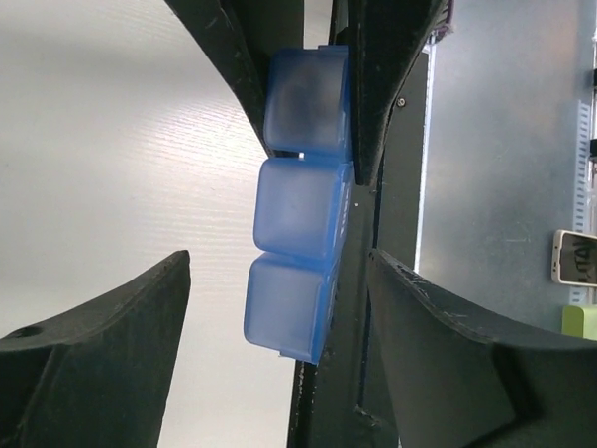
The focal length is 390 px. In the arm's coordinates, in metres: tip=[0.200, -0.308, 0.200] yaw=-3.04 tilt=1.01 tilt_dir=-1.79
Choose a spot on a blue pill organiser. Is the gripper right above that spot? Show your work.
Blue pill organiser: at (303, 200)
Spot straight below the gripper: (278, 259)
Offset right in the image ≈ -0.014 m (as if seen from straight overhead; perspective puts the point's pixel right of the landing spot)
Offset up in the image ≈ 0.019 m
Image right, in the arm's axes = (cos(yaw), sin(yaw)) = (cos(-3.04), sin(-3.04)) = (-0.995, -0.101)
Image up, in the arm's axes = (-sin(yaw), cos(yaw)) = (0.101, -0.995)
Move = offset right × image right + offset up × image up = -0.014 × (-0.995, -0.101) + 0.019 × (0.101, -0.995) = (0.016, -0.017) m
New position = tip + move = (0.200, -0.308) + (0.016, -0.017) = (0.216, -0.325) m
Distance to move = √(0.016² + (-0.017)²) = 0.023 m
Lined up (within 0.02 m)? 0.023 ≥ 0.02, so no
